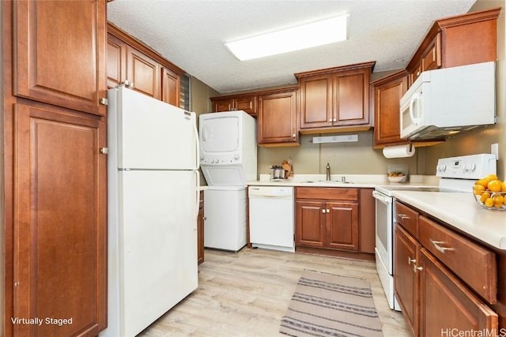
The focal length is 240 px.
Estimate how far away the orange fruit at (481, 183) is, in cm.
101.9
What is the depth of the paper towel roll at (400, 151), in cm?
275.8
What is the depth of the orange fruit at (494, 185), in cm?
93.8
